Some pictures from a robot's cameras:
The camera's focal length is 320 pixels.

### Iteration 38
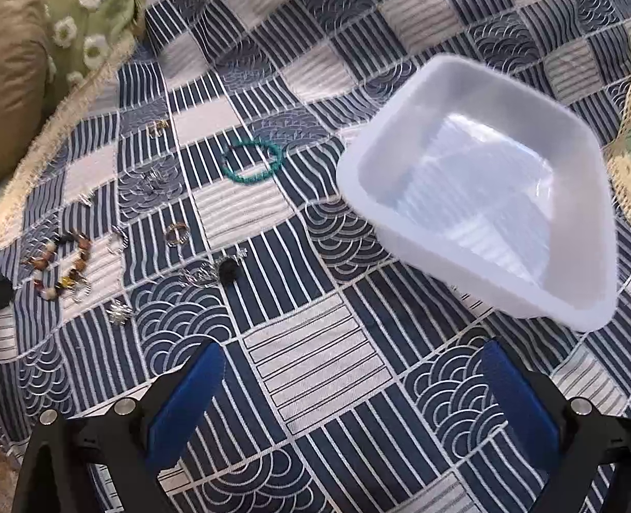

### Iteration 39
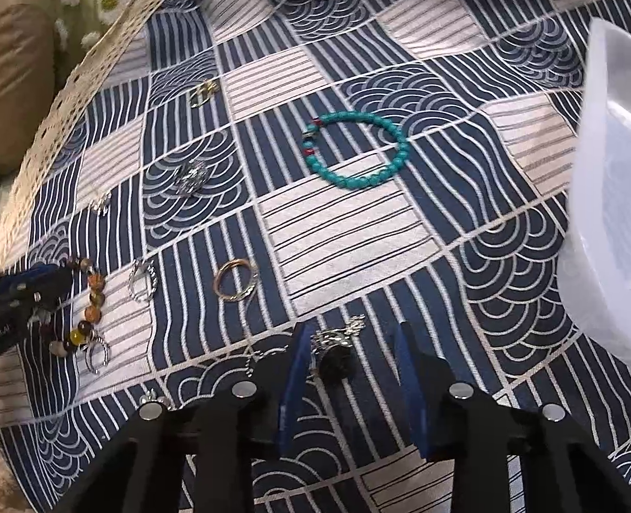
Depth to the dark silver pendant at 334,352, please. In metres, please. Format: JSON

{"answer_m": 0.128}

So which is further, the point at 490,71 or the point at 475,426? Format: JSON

{"answer": "point at 490,71"}

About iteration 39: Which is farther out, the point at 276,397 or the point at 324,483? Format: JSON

{"answer": "point at 324,483"}

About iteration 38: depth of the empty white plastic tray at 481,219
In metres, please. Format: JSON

{"answer_m": 0.252}

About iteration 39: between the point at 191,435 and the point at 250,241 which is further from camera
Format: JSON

{"answer": "point at 250,241"}

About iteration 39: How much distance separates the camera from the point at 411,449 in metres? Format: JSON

{"answer_m": 0.110}

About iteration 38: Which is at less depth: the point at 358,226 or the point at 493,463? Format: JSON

{"answer": "point at 493,463"}

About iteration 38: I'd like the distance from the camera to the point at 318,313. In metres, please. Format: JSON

{"answer_m": 0.211}

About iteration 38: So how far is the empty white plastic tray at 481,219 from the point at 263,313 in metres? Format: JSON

{"answer_m": 0.198}

